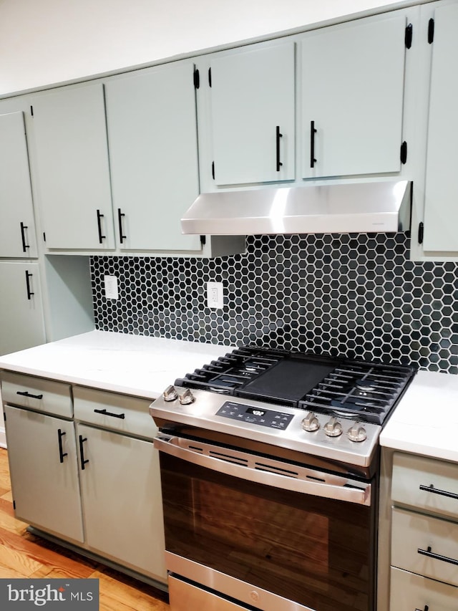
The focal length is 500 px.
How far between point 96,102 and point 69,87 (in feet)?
0.65

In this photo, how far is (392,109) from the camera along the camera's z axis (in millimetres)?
1677

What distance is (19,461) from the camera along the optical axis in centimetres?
251

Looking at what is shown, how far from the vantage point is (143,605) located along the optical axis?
2.16 m

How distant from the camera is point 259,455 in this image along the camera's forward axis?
165cm

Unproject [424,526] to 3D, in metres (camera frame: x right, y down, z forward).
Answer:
(0.58, 0.66, 1.49)

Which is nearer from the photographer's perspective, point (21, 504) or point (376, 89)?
point (376, 89)

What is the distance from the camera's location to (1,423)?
3.55 metres

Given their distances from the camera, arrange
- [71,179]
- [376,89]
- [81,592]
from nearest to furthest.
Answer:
[376,89]
[81,592]
[71,179]

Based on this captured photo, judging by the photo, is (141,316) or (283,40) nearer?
(283,40)

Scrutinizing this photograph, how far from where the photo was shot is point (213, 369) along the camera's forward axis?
212 centimetres

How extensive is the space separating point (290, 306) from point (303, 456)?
0.89 metres

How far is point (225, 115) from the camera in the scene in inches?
78.4

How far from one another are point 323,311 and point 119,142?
3.97ft

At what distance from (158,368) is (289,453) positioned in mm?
842

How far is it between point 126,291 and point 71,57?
139 centimetres

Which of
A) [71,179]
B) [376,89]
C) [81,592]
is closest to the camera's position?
[376,89]

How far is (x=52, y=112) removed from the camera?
2.47 meters

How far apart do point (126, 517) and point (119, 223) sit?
1.32 meters

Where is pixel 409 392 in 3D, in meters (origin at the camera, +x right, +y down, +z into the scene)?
(0.66, 0.32, 1.82)

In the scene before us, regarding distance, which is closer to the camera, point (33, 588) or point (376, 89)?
point (376, 89)

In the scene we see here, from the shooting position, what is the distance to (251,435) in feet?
5.36

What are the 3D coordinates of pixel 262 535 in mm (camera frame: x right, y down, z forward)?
(117, 792, 1724)
